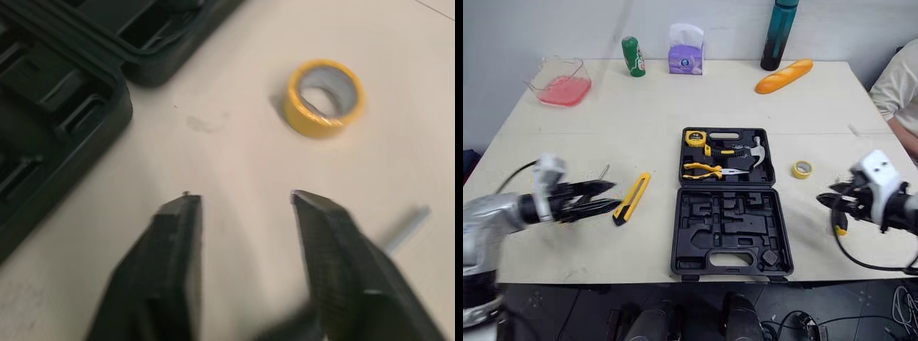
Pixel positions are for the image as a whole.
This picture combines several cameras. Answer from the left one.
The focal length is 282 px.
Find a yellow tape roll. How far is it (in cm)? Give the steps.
Position in the image: (324, 96)
Endpoints: (293, 127), (349, 71)
Size in the image = √((349 − 293)² + (127 − 71)²) = 79 px
Physical size ≈ 4.6 cm
Distance = focal length × physical size ÷ size in the image = 282 × 4.6 ÷ 79 = 16.4 cm
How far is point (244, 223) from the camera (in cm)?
15.1
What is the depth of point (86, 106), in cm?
15.7
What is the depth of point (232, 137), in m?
0.17
